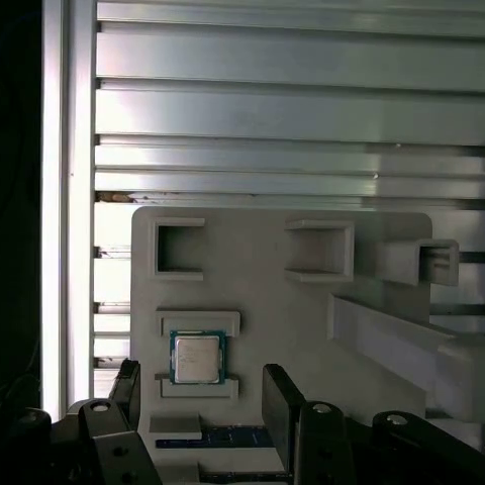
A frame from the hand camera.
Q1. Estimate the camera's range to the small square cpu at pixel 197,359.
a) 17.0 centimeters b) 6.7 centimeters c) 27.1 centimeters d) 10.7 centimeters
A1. c

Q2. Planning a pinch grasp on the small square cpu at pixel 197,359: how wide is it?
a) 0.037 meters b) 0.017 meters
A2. a

